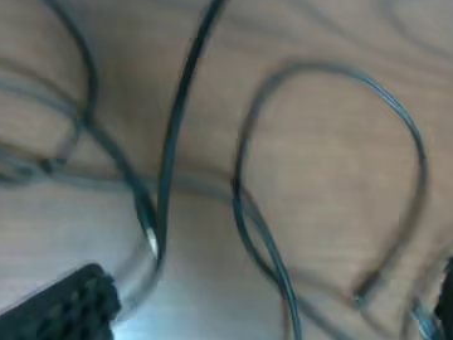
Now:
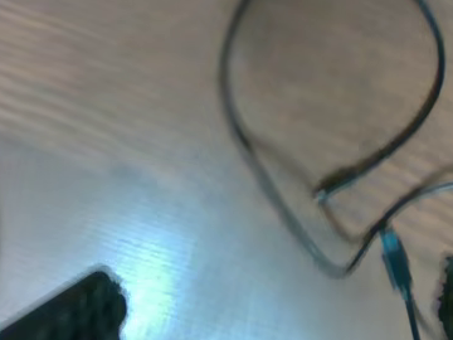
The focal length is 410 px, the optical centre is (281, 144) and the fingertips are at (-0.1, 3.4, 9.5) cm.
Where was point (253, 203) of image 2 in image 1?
[301, 336]
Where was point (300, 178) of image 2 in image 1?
[335, 294]
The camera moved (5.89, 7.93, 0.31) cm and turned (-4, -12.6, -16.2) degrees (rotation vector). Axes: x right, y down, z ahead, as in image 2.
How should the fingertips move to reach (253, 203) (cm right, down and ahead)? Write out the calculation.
Same point in image 1: (301, 336)
Lens distortion: small
Without the rotation = (301, 336) rotated by (4, 12.6, 16.2) degrees = (340, 317)
Disparity in y = 317 - 203 = 114 px
Pixels from centre = 317 - 144 = 173 px
Depth = (focal length × move down - pixels from centre × move ahead) / disparity = (410 × 7.93 - 173 × 0.31) / 114 = (3251.3 - 53.63) / 114 = 3197.67 / 114 = 28.0 cm
Right of the camera = (x - centre x) × depth / focal length = (253 - 281) × 28.0 / 410 = -1.9 cm
Down from the camera = (y - centre y) × depth / focal length = (203 - 144) × 28.0 / 410 = 4.0 cm
From the fingertips = (right, down, depth) - fingertips = (-1.9, 4.0, 28.0) - (-0.1, 3.4, 9.5) = (-1.8, 0.6, 18.5) cm
Between the fingers? no
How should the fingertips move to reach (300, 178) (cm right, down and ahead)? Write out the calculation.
Same point in image 1: (335, 294)
Lens distortion: small
Without the rotation = (335, 294) rotated by (4, 12.6, 16.2) degrees = (385, 290)
Disparity in y = 290 - 178 = 112 px
Pixels from centre = 290 - 144 = 146 px
Depth = (focal length × move down - pixels from centre × move ahead) / disparity = (410 × 7.93 - 146 × 0.31) / 112 = (3251.3 - 45.26) / 112 = 3206.04 / 112 = 28.6 cm
Right of the camera = (x - centre x) × depth / focal length = (300 - 281) × 28.6 / 410 = 1.3 cm
Down from the camera = (y - centre y) × depth / focal length = (178 - 144) × 28.6 / 410 = 2.4 cm
From the fingertips = (right, down, depth) - fingertips = (1.3, 2.4, 28.6) - (-0.1, 3.4, 9.5) = (1.4, -1.0, 19.1) cm
Between the fingers? no
